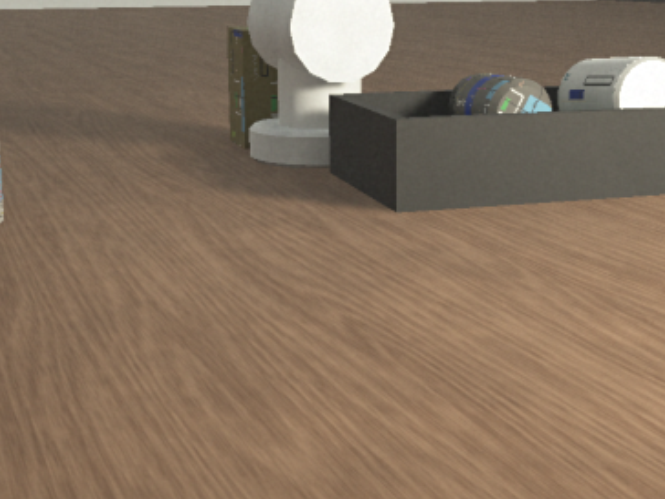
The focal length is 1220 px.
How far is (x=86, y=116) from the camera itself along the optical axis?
5.281 ft

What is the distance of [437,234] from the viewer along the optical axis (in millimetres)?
904

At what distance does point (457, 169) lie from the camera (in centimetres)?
99.0

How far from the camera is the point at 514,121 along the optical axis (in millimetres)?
994

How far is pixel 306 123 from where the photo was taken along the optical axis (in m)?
1.213

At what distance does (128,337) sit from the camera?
66.8 centimetres

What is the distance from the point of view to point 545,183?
3.327ft

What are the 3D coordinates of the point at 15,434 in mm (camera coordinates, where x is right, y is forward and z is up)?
(-136, 534, -79)

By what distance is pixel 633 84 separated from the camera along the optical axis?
41.34 inches

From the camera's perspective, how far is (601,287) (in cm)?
75.4
